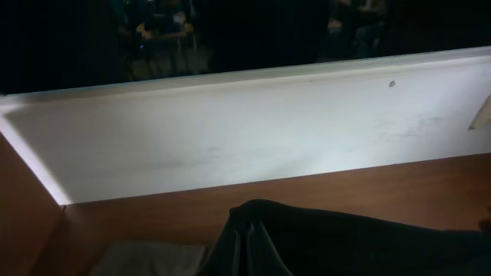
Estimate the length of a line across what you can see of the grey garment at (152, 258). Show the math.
True size ≈ 25.3 cm
Endpoints: (102, 258), (202, 258)
Size in the image = 202 − 102 = 100 px
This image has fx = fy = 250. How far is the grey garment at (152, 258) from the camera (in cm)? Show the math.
Distance = focal length × true size / size in the image = 250 × 25.3 / 100 = 63.2 cm
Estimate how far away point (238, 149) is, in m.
0.77
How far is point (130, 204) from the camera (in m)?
0.82
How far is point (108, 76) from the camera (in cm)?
65.8
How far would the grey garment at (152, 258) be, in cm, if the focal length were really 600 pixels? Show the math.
Distance = focal length × true size / size in the image = 600 × 25.3 / 100 = 151.8 cm
